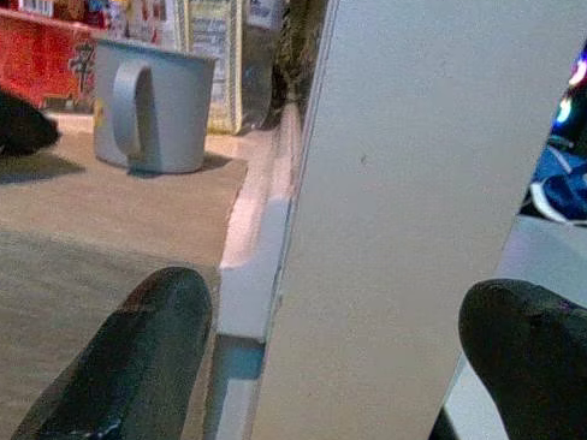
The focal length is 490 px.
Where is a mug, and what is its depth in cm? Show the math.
Position in the image: (153, 90)
Endpoints: (141, 170), (156, 46)
Size in pixels = √((156 − 141)² + (170 − 46)²) = 125 px
Actual size ≈ 7.7 cm
Distance from the camera = focal length × actual size / size in pixels = 490 × 7.7 / 125 = 30.2 cm
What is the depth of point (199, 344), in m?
0.094
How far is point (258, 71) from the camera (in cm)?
58.3
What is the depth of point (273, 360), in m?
0.229
